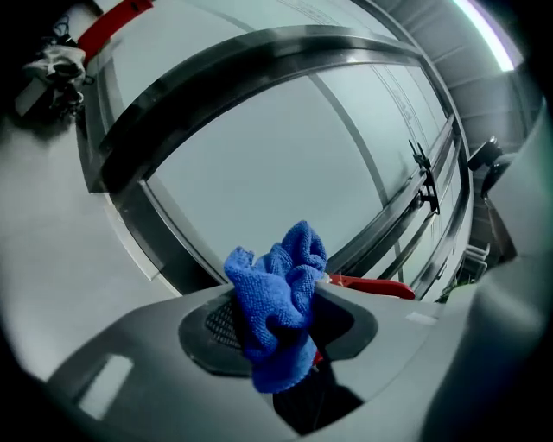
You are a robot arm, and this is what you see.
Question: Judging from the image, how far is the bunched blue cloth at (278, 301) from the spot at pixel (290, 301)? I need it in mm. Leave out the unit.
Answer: 12

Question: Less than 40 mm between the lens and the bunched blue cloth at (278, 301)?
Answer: No.

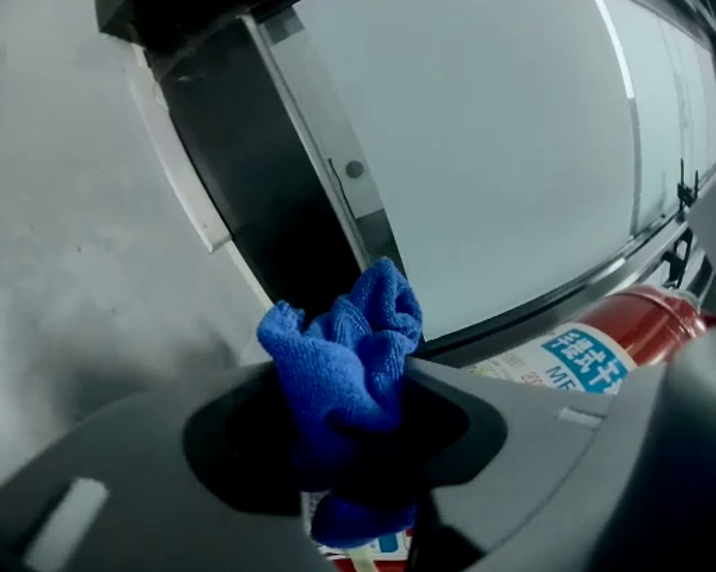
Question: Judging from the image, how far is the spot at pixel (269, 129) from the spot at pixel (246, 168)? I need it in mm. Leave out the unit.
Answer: 59

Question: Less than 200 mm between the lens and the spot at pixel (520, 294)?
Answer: No.

